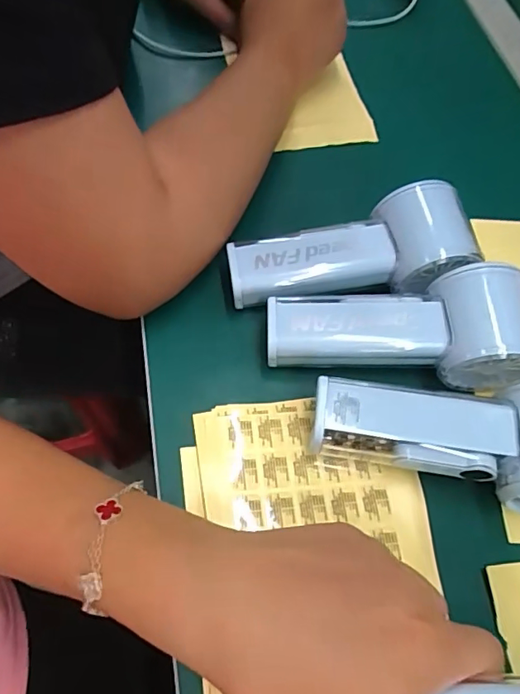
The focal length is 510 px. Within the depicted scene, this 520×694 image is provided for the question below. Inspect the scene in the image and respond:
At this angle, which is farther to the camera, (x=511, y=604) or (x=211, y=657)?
(x=511, y=604)

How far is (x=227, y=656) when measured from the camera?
0.170 m

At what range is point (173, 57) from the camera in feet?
1.431

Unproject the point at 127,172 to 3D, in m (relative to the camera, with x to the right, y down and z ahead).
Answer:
(-0.064, -0.084, 0.239)

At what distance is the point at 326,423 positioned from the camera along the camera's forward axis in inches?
10.34

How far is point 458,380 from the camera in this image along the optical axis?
11.63 inches

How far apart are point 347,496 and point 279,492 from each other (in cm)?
3.6

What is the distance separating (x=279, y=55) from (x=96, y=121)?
0.777 ft

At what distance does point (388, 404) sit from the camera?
0.881 ft

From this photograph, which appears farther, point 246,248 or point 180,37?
point 180,37

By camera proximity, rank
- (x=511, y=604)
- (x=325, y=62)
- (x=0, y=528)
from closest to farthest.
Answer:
(x=0, y=528) → (x=511, y=604) → (x=325, y=62)

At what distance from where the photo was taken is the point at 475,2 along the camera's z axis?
580 mm

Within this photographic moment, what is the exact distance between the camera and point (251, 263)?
308mm

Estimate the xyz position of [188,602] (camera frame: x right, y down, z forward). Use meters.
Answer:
(-0.025, 0.088, 0.176)

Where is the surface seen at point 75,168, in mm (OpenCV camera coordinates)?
(-80, -77, 212)

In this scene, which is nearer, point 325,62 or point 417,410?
point 417,410

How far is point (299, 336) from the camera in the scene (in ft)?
0.956

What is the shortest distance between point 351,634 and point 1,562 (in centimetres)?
14.4

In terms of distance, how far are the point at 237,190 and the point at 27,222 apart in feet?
0.405

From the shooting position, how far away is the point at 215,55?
1.446 feet

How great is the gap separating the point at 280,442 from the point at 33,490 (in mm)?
130

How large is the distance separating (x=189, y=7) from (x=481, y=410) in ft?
1.378

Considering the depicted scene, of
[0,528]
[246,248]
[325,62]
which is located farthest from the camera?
[325,62]
